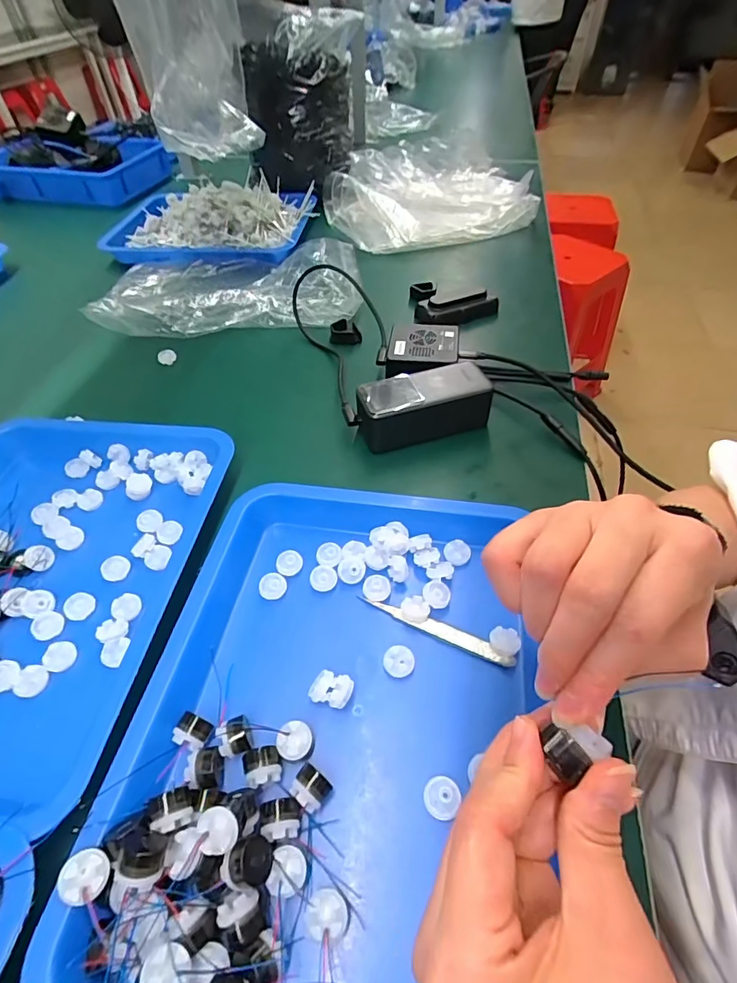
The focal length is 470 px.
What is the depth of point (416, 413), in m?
0.452
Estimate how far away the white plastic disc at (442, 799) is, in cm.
27.6
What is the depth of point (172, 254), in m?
0.782
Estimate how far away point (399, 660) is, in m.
0.326
